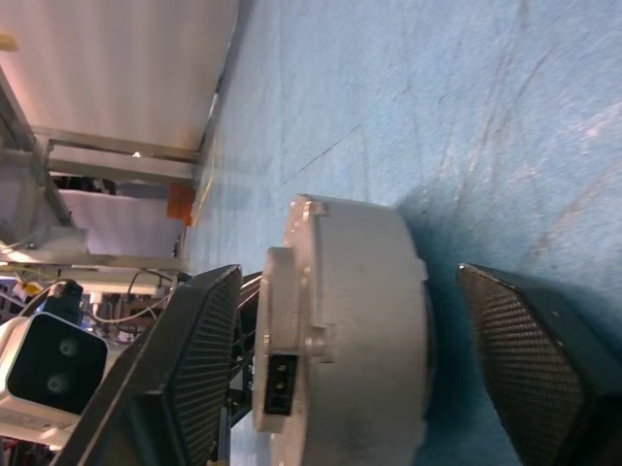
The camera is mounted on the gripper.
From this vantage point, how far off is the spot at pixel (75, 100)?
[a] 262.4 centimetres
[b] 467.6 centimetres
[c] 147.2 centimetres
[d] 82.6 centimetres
d

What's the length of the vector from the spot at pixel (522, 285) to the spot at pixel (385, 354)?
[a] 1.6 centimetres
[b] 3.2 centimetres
b

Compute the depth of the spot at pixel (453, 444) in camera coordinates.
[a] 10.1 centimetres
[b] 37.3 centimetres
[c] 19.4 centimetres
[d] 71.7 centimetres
a

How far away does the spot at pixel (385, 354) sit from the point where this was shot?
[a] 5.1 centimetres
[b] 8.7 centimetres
b

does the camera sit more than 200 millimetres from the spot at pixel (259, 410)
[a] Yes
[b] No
b

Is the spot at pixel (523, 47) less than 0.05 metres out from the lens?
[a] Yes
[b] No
b

